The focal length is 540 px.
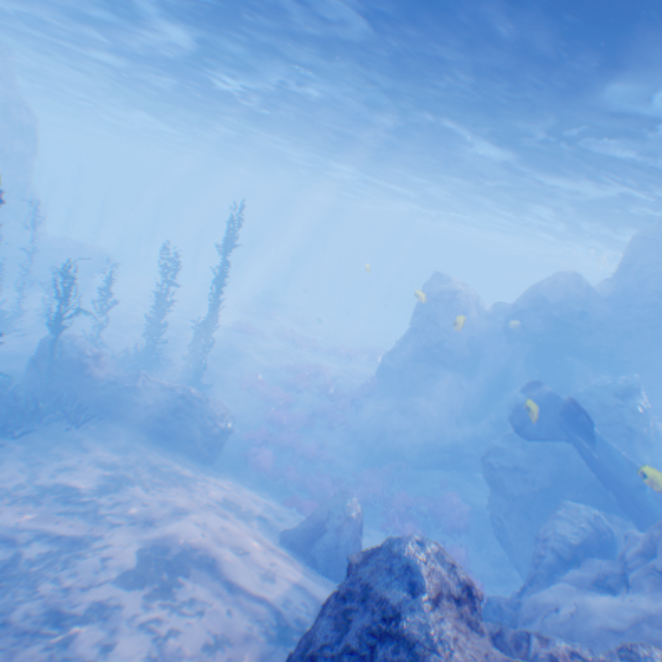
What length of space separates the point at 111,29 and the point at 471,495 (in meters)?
23.0

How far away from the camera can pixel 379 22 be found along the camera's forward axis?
531 inches

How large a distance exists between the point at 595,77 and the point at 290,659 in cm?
1403

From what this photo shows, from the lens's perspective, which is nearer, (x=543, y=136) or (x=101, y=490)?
(x=101, y=490)

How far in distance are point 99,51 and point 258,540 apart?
23.9m

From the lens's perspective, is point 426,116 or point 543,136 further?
point 426,116

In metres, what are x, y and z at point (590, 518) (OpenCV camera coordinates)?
(6.85, 4.88, 13.55)

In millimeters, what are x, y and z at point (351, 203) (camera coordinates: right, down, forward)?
(2772, -15417, 63549)

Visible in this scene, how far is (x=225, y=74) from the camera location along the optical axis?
75.7 ft

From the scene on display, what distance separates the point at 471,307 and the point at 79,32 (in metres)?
20.9

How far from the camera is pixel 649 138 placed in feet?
50.7

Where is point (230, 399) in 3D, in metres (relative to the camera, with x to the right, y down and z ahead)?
(-4.46, 3.10, 26.25)

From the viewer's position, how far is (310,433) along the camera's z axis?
24781 millimetres

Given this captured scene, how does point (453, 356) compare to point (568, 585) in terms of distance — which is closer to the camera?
point (568, 585)

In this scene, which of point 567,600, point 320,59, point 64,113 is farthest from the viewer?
point 64,113

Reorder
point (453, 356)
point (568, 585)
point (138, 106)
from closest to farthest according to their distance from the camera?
1. point (568, 585)
2. point (453, 356)
3. point (138, 106)

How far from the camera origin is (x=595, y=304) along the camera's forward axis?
890 inches

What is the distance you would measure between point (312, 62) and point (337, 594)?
1727cm

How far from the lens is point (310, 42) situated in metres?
16.4

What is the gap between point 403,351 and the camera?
26717 millimetres

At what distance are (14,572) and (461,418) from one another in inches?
688

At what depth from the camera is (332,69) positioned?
18251 millimetres

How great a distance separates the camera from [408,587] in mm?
5621
